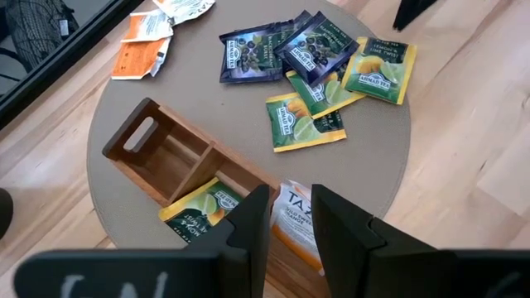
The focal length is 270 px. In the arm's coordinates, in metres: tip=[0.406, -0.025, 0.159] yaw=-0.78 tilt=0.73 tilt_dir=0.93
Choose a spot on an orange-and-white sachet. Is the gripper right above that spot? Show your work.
Orange-and-white sachet: pixel (291, 217)
Spot straight below the gripper: (298, 225)
Offset right in the picture ~ -0.005 m
Offset up in the picture ~ 0.005 m
Picture right, in the arm's axes = (cos(yaw), sin(yaw)) = (cos(-0.78), sin(-0.78)) = (0.711, -0.703)
Picture up, in the arm's axes = (-sin(yaw), cos(yaw)) = (0.703, 0.711)
Move = offset right * picture right + offset up * picture up = -0.005 * (0.711, -0.703) + 0.005 * (0.703, 0.711) = (0.000, 0.007) m
New position = tip + move = (0.406, -0.025) + (0.000, 0.007) = (0.406, -0.018) m
Distance to move = sqrt(0.000**2 + 0.007**2) = 0.007 m
Lined up (within 0.02 m)? 0.007 < 0.02, so yes
